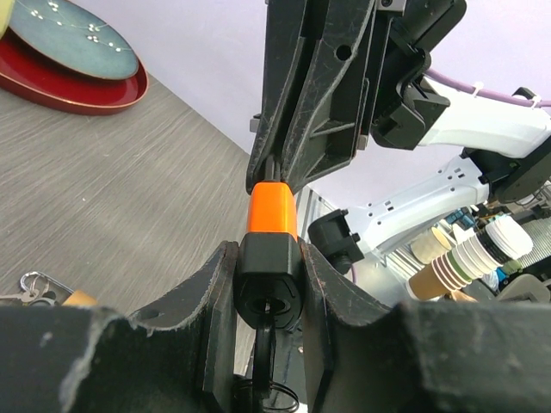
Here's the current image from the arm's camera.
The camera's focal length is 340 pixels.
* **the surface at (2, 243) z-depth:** 34cm
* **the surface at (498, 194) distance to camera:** 45cm
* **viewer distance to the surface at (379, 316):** 7cm
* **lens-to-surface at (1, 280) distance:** 32cm
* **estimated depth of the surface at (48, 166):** 42cm
